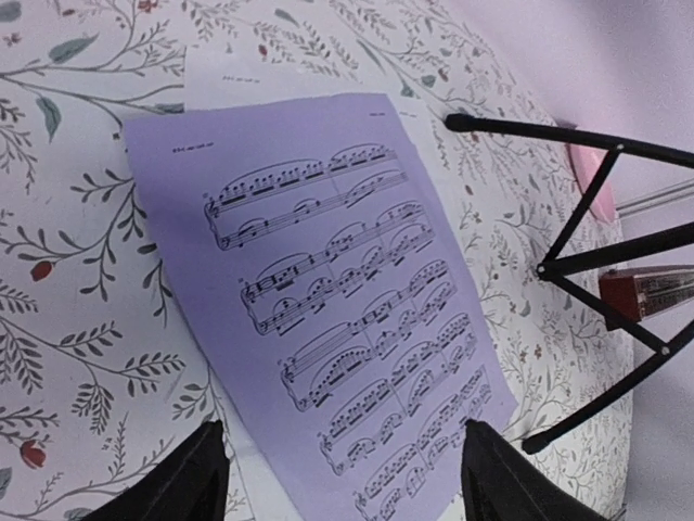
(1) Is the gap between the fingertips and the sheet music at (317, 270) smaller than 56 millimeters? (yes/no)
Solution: No
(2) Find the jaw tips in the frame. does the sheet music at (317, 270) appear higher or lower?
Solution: Higher
